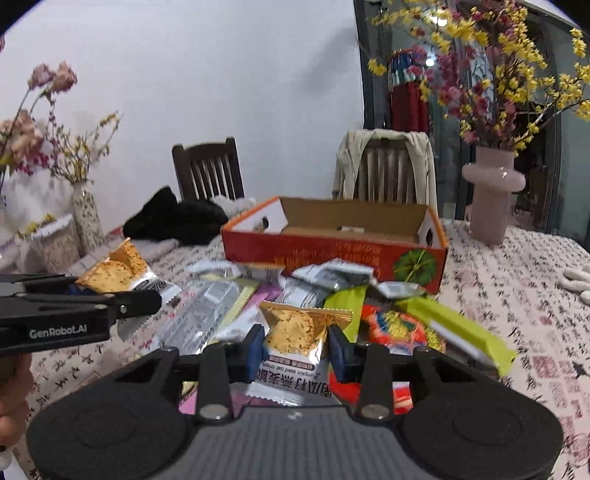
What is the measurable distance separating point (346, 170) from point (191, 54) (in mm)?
964

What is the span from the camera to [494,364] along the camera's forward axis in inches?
7.51

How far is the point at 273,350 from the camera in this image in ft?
0.40

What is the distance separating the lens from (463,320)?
0.796ft

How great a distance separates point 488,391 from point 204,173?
121.1 cm

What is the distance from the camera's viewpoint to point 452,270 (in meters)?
0.39

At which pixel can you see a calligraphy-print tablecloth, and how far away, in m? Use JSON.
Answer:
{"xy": [516, 281], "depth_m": 0.343}

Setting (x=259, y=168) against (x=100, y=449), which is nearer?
(x=100, y=449)

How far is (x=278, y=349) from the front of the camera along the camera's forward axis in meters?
0.12

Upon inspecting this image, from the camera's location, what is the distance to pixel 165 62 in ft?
2.48

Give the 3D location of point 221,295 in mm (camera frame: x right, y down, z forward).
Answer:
(-88, 35, 312)

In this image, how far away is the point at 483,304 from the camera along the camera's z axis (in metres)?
0.30

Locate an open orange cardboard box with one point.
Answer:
(332,254)

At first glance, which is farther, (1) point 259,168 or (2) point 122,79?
(1) point 259,168

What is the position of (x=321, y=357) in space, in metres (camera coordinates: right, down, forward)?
(0.012, 0.041, 0.119)

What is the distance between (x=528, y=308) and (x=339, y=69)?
1.95 meters

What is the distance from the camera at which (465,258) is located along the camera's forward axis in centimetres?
42.4

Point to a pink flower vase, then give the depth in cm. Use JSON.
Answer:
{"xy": [492, 192], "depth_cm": 43.4}

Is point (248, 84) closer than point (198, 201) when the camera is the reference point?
No

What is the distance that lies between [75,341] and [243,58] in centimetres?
166.6
